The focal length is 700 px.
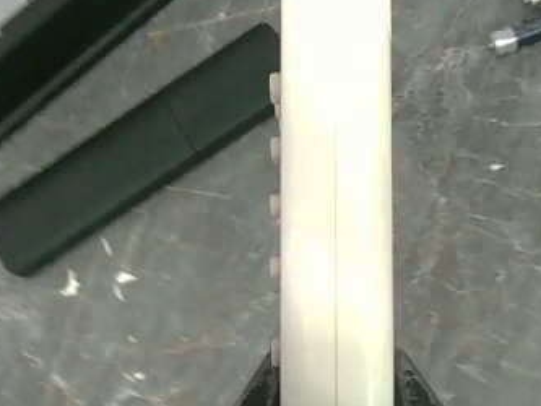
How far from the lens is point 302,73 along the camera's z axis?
10.6cm

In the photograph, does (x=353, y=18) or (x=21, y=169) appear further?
(x=21, y=169)

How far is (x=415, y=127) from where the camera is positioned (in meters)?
0.290

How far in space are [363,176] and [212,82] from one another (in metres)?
0.219

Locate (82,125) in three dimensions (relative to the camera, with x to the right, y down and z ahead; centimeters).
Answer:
(-8.4, -3.4, 33.7)

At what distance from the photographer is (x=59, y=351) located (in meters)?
0.301

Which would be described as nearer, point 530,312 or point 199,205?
point 530,312

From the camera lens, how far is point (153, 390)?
0.283 meters

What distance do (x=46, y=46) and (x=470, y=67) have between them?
7.18 inches

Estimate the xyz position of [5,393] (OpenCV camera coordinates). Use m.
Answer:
(-0.110, 0.081, 0.301)

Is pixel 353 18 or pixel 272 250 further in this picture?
pixel 272 250

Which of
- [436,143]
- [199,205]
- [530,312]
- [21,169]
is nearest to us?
[530,312]

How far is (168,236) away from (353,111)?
8.31 inches

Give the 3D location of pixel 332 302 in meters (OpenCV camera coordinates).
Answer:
(0.009, 0.014, 0.098)

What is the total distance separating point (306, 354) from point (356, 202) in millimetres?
23

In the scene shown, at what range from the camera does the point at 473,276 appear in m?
0.262

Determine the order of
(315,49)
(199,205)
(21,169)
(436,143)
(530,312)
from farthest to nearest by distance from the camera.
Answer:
1. (21,169)
2. (199,205)
3. (436,143)
4. (530,312)
5. (315,49)

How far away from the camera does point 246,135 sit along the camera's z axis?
1.021 ft

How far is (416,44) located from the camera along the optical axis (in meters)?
0.303

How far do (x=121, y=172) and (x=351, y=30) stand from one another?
21.8cm

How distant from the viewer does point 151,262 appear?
11.92 inches

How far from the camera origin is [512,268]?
0.258 metres
